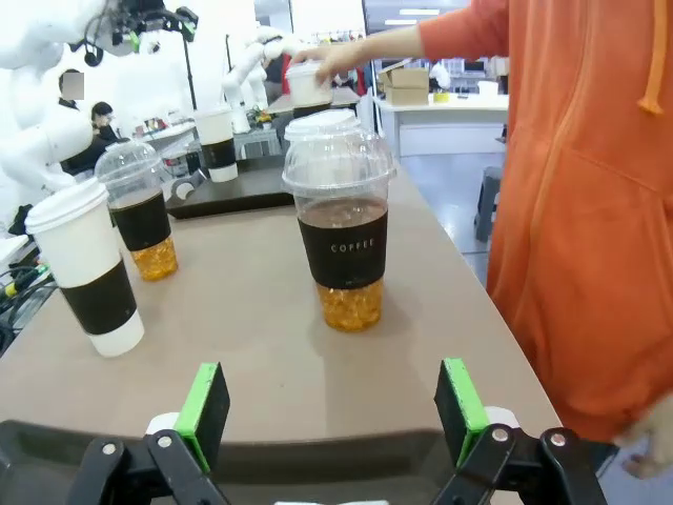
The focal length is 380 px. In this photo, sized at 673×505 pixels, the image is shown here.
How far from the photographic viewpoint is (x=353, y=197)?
27.6 centimetres

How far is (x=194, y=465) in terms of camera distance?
81mm

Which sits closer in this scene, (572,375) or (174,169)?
(572,375)

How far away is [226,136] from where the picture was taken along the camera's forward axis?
774mm

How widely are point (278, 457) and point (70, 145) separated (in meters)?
0.86

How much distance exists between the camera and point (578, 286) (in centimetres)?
32.6

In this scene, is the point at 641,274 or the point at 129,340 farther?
the point at 129,340

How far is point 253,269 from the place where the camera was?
1.548 feet

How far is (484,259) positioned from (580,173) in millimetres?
1898

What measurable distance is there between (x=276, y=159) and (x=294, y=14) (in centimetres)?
421.7

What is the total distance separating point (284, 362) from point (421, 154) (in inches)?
170.95

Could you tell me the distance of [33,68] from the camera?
67.5cm

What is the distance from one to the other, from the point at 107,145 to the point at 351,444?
296.3 cm

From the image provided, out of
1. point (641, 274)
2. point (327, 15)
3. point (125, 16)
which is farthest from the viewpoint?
point (327, 15)

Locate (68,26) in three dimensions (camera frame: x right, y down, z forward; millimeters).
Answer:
(-596, -520, 575)

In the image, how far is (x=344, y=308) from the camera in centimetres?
33.6

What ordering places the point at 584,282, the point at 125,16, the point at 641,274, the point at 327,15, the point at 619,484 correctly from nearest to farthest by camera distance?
1. the point at 641,274
2. the point at 584,282
3. the point at 125,16
4. the point at 619,484
5. the point at 327,15

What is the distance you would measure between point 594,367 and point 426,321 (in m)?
0.20

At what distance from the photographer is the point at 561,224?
33.9 cm

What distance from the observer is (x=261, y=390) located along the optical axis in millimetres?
297

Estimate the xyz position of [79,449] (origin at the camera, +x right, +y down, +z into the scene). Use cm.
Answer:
(-19.8, 14.4, 21.9)

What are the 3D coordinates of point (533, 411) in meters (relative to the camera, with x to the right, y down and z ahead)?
(0.146, 0.112, 0.245)

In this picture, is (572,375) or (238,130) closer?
(572,375)
